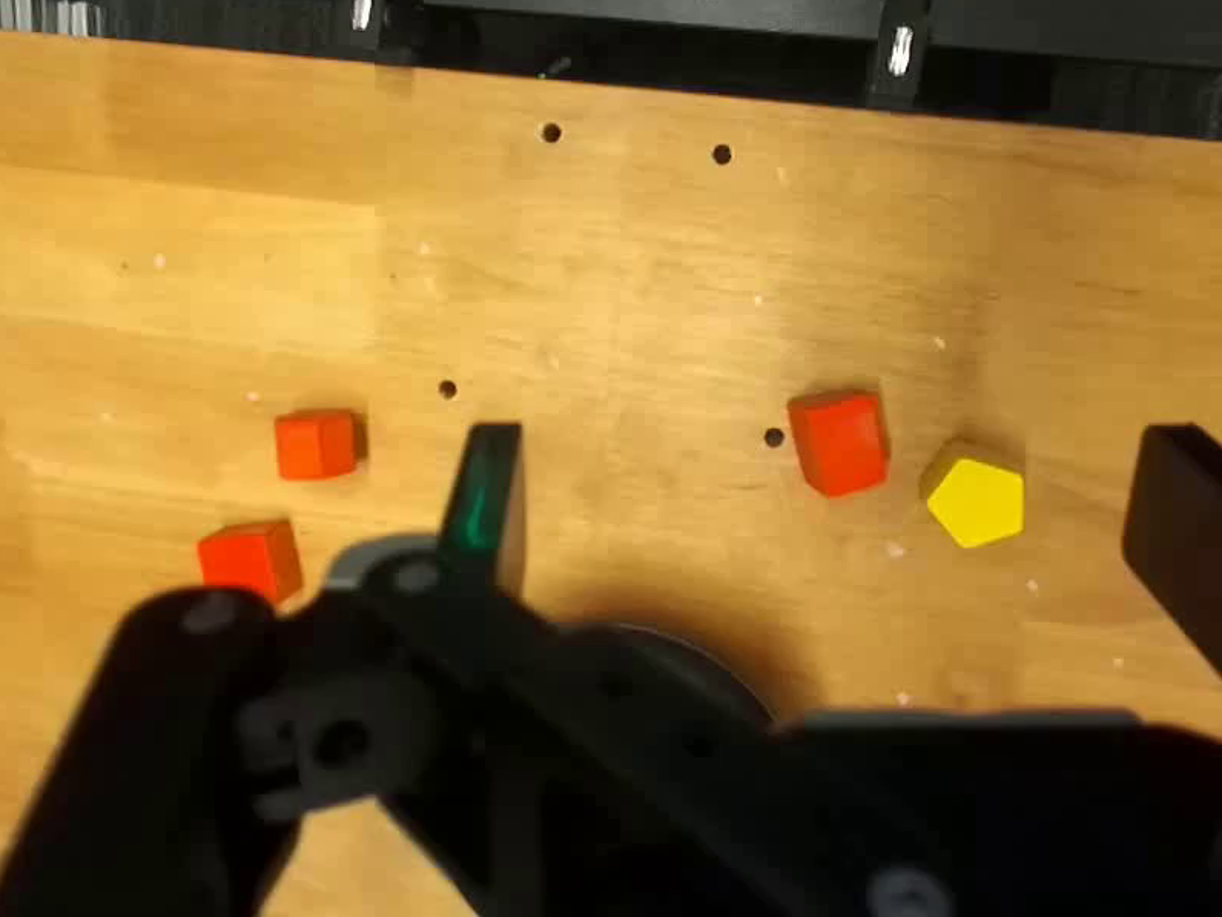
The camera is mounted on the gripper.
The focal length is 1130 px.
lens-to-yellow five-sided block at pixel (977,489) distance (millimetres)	478
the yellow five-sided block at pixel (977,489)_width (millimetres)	40
